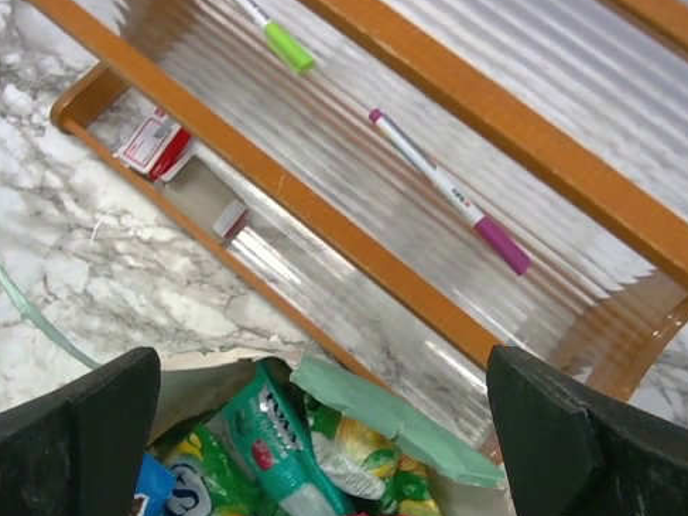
**Question:** Is the point at (462, 250) less than 300 millimeters out from the lens?
**Answer:** no

**Question:** How much distance separates the camera from the point at (442, 2)? Roughly is fine. Tell me briefly.
**Answer:** It's about 247 millimeters away.

**Question:** Now determine: the point at (71, 225) or the point at (286, 420), which is farther from the camera? Tell me briefly.
**Answer:** The point at (71, 225), I'd say.

